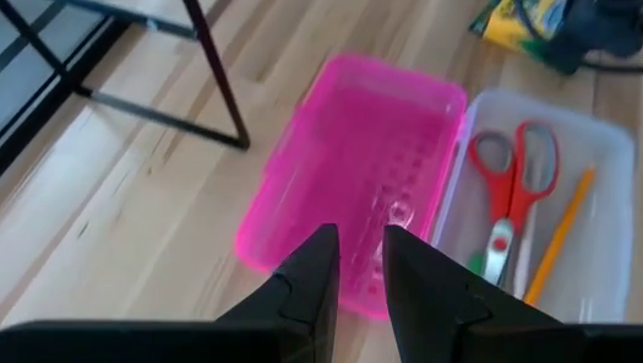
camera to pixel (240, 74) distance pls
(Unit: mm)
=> 414
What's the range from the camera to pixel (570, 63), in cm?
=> 38
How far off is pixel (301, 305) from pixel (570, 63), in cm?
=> 42
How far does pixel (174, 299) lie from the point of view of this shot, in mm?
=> 315
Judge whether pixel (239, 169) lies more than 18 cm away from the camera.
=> yes
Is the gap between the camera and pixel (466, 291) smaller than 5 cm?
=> no
